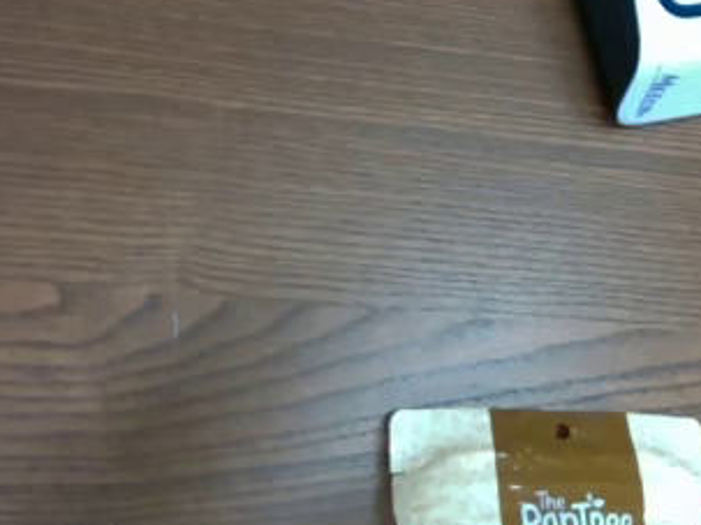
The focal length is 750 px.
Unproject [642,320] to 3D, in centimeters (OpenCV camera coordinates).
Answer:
(14.3, 2.8, 35.2)

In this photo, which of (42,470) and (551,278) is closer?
(42,470)

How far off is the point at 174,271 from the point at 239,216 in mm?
37

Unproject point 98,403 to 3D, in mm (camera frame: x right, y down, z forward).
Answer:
(-102, 59, 332)

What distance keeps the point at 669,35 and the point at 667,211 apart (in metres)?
0.091

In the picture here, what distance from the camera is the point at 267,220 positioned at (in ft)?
1.164

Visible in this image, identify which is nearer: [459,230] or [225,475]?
[225,475]

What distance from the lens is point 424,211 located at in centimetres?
36.0

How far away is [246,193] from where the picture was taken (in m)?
0.357

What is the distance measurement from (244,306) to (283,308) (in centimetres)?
1.7

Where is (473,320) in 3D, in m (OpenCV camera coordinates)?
(0.058, 0.027, 0.348)

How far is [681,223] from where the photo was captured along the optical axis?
0.365 metres

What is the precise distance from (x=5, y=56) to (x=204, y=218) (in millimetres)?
110

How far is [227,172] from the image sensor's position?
35.9 cm

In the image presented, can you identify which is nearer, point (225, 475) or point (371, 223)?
point (225, 475)

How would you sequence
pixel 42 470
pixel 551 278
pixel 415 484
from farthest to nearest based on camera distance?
pixel 551 278 → pixel 42 470 → pixel 415 484

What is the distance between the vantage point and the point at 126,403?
0.333 metres

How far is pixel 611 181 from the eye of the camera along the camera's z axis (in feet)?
1.208

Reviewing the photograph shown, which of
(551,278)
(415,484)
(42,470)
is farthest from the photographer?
(551,278)

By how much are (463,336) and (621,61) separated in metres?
0.150

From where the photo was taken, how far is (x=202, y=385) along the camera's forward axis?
336 mm

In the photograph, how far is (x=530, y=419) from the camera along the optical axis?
1.060ft

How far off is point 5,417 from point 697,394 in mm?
306
